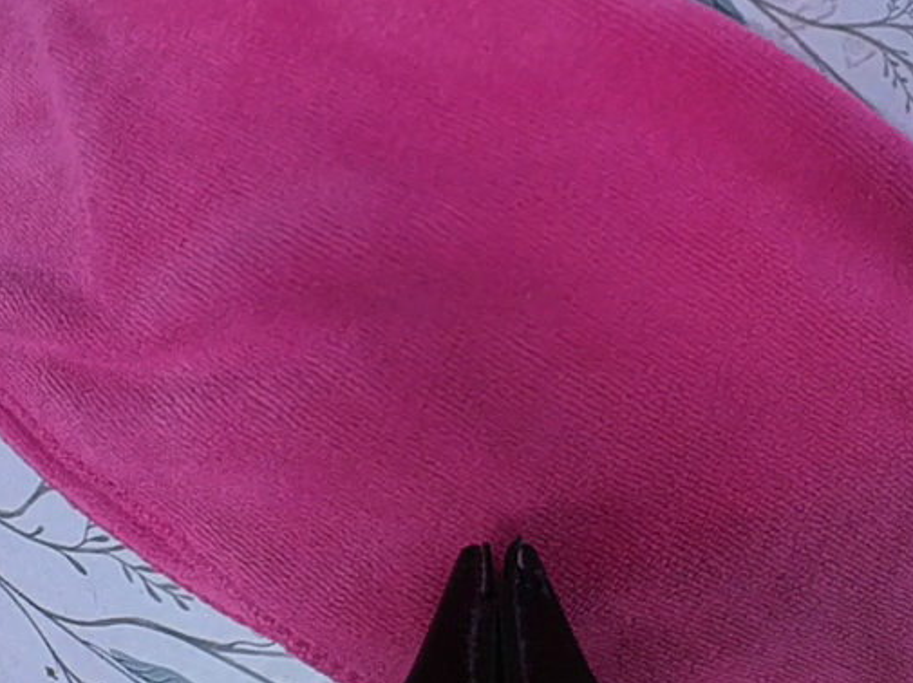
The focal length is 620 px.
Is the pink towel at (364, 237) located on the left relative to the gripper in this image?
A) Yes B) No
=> A
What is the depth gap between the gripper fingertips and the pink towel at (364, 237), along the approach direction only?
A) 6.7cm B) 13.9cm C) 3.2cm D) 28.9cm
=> C
